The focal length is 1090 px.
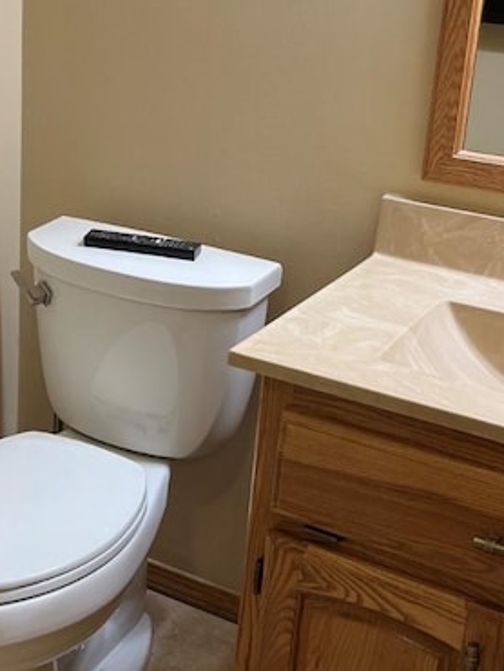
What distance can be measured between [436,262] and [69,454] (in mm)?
675

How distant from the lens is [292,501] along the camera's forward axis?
1.49 metres

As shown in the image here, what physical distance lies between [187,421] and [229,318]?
8.3 inches

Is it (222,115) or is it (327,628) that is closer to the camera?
(327,628)

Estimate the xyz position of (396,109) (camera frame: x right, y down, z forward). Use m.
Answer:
(0.23, -0.37, 1.77)

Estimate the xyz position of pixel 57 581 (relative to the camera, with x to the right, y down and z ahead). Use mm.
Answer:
(-274, 342, 1541)

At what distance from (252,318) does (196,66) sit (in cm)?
47

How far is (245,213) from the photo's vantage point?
1957 mm

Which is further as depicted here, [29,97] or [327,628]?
[29,97]

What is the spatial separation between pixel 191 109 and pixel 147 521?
0.73 metres

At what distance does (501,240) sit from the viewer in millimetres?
1731

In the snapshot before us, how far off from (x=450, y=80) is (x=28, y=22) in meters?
0.84

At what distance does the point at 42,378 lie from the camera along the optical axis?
7.41 feet

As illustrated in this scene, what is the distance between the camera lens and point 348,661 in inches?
59.5

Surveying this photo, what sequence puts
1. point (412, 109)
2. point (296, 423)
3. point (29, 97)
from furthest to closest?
point (29, 97) > point (412, 109) > point (296, 423)

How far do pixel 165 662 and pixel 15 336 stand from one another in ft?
2.34

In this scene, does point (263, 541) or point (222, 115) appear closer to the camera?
point (263, 541)

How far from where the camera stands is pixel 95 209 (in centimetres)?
211

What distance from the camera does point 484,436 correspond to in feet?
4.31

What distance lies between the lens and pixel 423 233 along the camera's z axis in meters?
1.79

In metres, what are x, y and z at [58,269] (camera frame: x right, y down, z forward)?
(-0.33, -0.11, 1.84)

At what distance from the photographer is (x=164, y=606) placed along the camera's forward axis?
7.40 feet

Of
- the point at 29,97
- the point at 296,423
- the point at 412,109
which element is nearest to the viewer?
the point at 296,423
